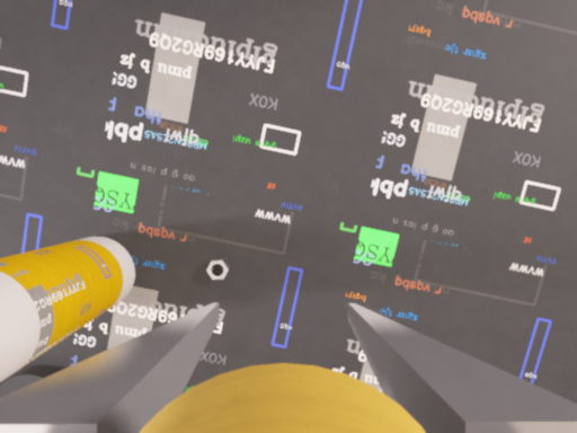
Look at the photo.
Query: How far forward of the tool tip is the nut, along the tool axis?
Result: 3.5 centimetres
Query: How far laterally do the gripper fingers have to travel to be aligned with the bottle?
Result: 10.7 centimetres left
Query: Along the direction of approach, how far does point 220,42 lie ahead of the tips?
Result: 2.6 centimetres
Query: Camera-to-bottle range?
Result: 13.6 centimetres
Query: How far left/right, up/down and in/out from the fingertips is point 340,283?
Result: 4.1 centimetres right / 0.6 centimetres up / 3.9 centimetres forward
Query: Within 3 centimetres, is the end effector aimed at the nut?
Result: no
Query: Please find the distance between point 349,354 and the gripper's fingertips.
Result: 8.0 centimetres
Query: which way to nudge the arm for point 220,42, left or right
Result: left
